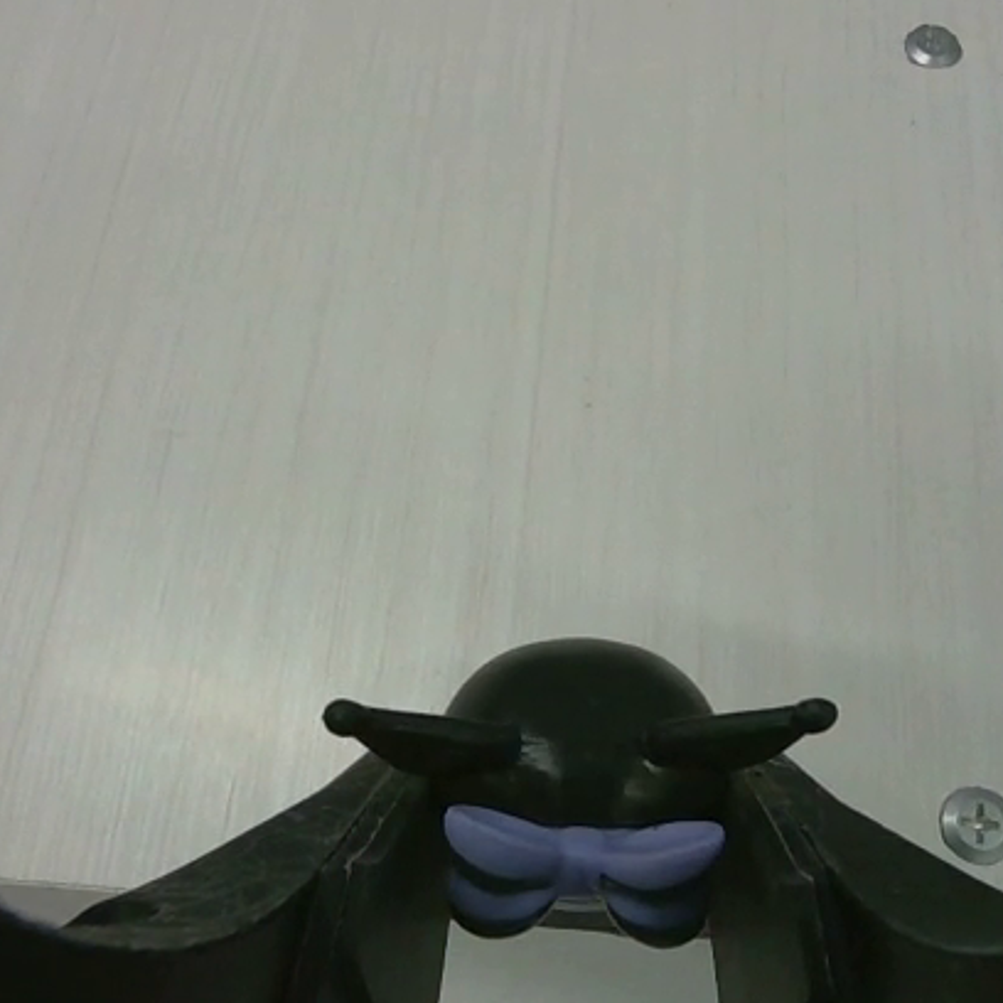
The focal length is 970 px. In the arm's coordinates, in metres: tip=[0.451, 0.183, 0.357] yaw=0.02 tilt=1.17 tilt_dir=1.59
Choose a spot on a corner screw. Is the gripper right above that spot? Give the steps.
Corner screw: pixel (977, 822)
Where the gripper would land: (563, 684)
Gap right in the picture ≈ 0.063 m
Gap up in the picture ≈ -0.020 m
Picture right, in the arm's axes = (cos(yaw), sin(yaw)) = (cos(0.02), sin(0.02)) = (1.000, 0.020)
Picture up, in the arm's axes = (-sin(yaw), cos(yaw)) = (-0.020, 1.000)
Move = gap right × picture right + gap up × picture up = 0.063 × (1.000, 0.020) + (-0.020) × (-0.020, 1.000) = (0.063, -0.019) m
Target = tip + move = (0.451, 0.183) + (0.063, -0.019) = (0.514, 0.164) m
Length of the move = √(0.063² + (-0.019)²) = 0.066 m
Lined up (within 0.02 m)? 0.066 ≥ 0.02, so no
